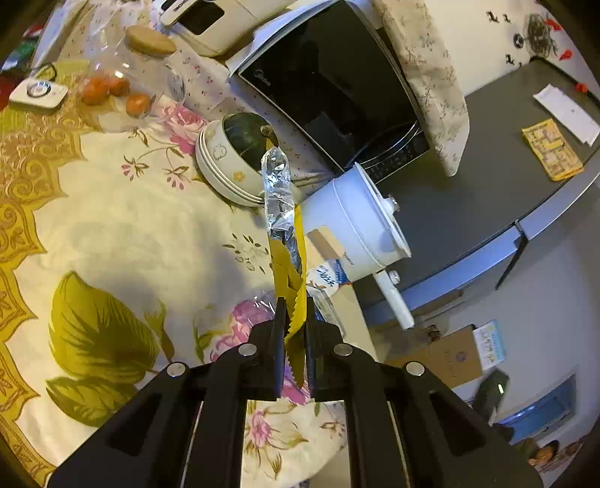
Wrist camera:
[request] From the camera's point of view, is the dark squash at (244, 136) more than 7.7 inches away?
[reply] yes
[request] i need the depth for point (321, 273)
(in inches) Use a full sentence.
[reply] The camera sees point (321, 273) at a depth of 16.8 inches.
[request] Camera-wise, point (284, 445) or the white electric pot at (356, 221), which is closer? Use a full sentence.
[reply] In the depth comparison of point (284, 445) and the white electric pot at (356, 221), the closer one is point (284, 445).
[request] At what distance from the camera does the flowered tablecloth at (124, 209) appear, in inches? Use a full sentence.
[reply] In camera coordinates, the flowered tablecloth at (124, 209) has a depth of 7.5 inches.
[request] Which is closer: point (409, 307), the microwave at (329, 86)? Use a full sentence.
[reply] Between point (409, 307) and the microwave at (329, 86), the lens is nearest to the microwave at (329, 86).
